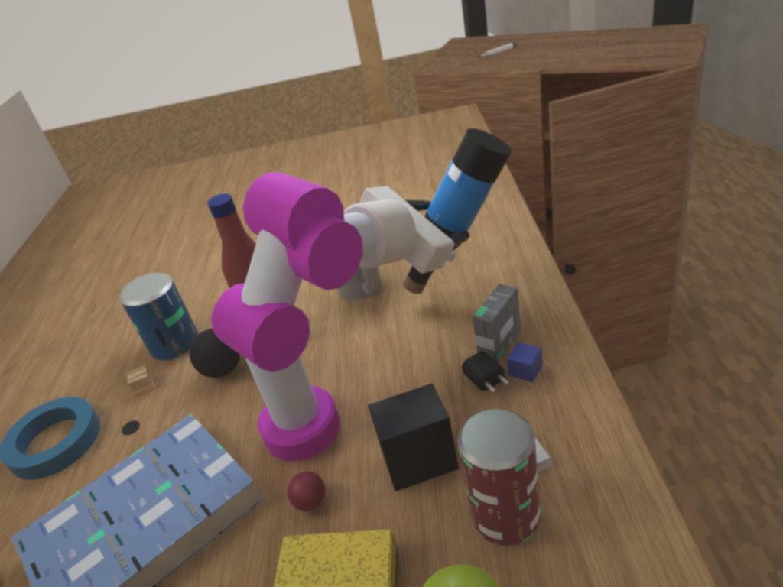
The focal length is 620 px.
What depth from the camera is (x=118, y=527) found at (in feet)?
2.089

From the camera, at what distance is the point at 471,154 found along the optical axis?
2.395ft

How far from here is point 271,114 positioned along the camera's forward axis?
4.318 m

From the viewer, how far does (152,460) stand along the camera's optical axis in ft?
2.301

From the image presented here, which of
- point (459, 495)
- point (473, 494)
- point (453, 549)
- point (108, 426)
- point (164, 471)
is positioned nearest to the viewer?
point (473, 494)

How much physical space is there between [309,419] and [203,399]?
0.638 feet

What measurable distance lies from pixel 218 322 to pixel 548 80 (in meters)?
1.509

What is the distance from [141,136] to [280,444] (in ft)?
14.181

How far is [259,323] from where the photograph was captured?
1.944ft

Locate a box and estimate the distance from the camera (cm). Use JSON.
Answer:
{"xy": [497, 322], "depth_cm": 74.2}

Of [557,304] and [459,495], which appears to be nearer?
[459,495]

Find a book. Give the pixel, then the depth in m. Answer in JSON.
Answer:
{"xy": [140, 515], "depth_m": 0.643}

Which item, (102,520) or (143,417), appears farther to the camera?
(143,417)

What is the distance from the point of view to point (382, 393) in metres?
0.766

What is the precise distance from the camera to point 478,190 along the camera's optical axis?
751mm

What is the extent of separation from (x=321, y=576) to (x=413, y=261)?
343 millimetres

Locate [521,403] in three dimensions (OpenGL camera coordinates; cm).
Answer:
(14.9, -12.7, -71.2)

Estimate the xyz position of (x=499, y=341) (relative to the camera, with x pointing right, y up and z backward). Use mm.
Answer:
(133, -59, -761)

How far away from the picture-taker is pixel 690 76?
1378 millimetres
